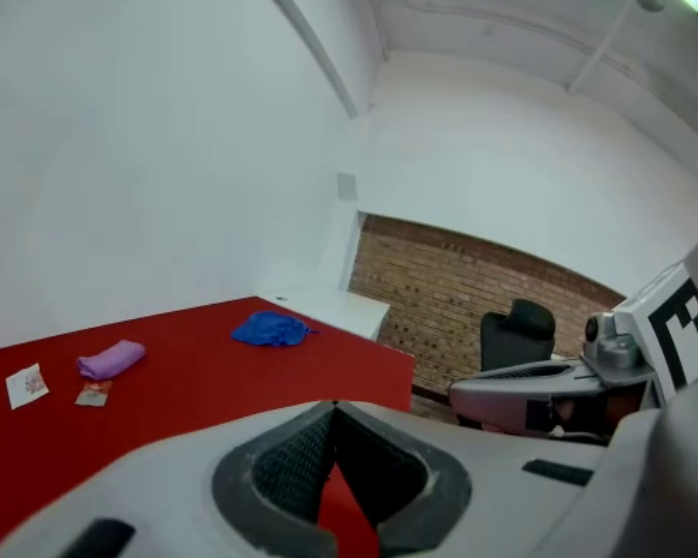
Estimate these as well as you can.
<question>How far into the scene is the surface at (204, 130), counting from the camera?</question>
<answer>Around 1.8 feet.</answer>
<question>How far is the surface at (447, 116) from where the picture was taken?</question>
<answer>Around 5.1 feet.</answer>
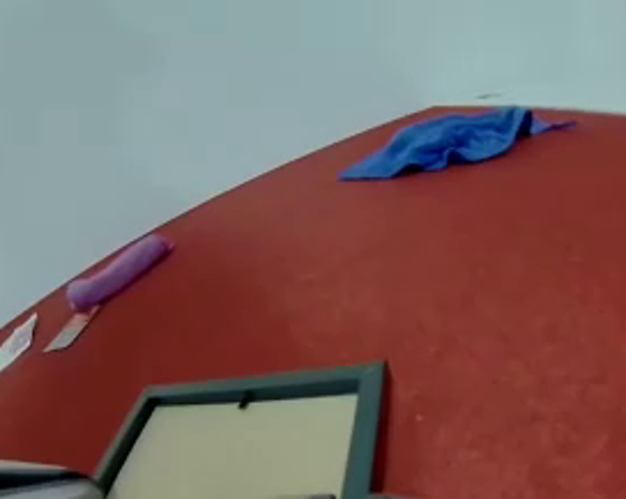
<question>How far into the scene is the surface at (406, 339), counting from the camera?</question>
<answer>Around 0.6 feet.</answer>
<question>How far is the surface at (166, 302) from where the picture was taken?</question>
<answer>Around 1.1 feet.</answer>
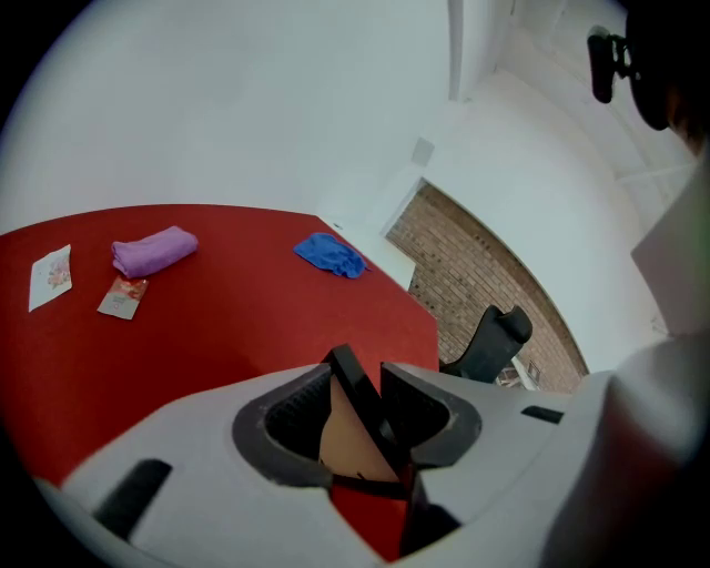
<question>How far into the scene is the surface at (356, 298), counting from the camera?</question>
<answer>Around 1.5 feet.</answer>
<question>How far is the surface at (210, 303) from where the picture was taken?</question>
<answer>Around 0.7 feet.</answer>
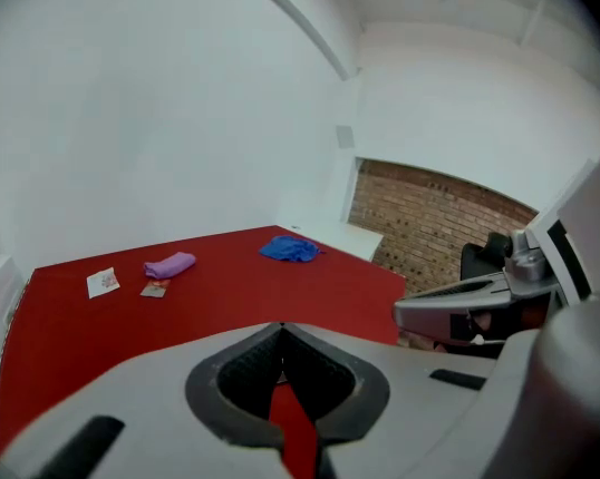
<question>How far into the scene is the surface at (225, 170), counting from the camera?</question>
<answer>Around 2.3 feet.</answer>
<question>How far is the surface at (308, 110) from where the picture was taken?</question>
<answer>Around 3.4 feet.</answer>
